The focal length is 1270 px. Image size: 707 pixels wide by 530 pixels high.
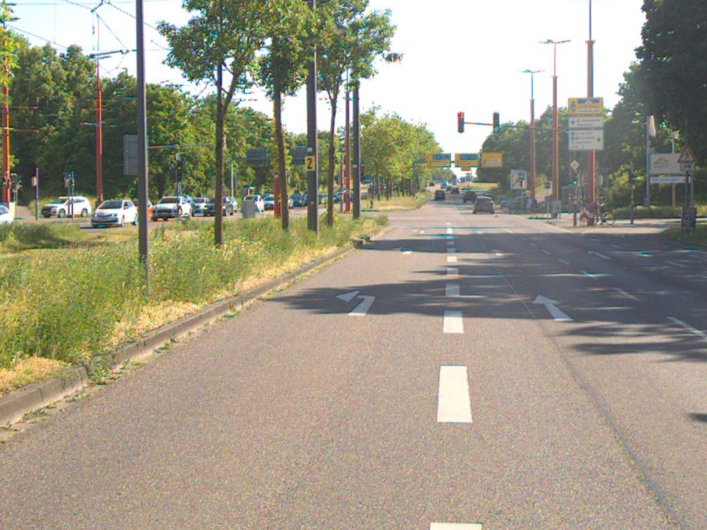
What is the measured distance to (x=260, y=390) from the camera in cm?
1028

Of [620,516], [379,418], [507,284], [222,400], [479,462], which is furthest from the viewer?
[507,284]

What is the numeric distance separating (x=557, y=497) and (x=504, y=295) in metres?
13.9

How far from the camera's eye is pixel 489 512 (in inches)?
251

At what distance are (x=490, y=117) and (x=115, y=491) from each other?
6796cm

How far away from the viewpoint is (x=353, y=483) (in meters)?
7.04

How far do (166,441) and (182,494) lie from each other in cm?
158

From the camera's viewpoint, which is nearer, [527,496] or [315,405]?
[527,496]

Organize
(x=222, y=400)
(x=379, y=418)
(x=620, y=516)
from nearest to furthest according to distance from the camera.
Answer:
(x=620, y=516), (x=379, y=418), (x=222, y=400)

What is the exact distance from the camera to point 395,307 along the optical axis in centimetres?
1829

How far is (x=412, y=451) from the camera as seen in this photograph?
7.98 meters

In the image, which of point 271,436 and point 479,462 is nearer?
point 479,462

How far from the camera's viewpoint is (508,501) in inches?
259

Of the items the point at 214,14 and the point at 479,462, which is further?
the point at 214,14

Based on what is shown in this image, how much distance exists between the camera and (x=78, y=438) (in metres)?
8.18

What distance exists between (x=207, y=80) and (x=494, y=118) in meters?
53.1

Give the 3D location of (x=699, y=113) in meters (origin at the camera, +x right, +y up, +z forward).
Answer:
(13.62, 5.68, 49.50)

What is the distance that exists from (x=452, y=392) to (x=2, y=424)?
3.63m

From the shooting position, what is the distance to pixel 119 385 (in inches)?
409

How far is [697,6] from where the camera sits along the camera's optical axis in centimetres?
4900

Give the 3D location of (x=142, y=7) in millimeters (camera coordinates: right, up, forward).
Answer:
(-2691, 3131, 16089)

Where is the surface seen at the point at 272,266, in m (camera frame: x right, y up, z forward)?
(-1.47, -0.02, 23.33)

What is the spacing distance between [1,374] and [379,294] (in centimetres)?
1151
